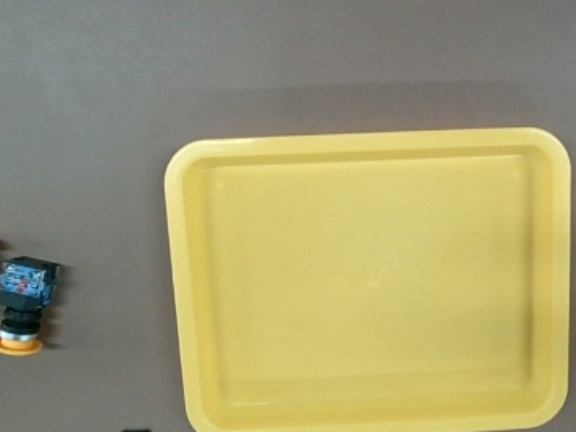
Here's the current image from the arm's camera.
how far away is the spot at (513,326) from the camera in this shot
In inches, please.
approx. 21.4 inches
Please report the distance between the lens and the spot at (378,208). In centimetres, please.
approx. 53.9 centimetres
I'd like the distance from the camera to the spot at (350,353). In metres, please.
approx. 0.561 metres
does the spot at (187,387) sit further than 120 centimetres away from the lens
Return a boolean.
false
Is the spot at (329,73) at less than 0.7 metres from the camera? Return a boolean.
true
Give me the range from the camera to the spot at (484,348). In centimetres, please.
approx. 54.8 centimetres
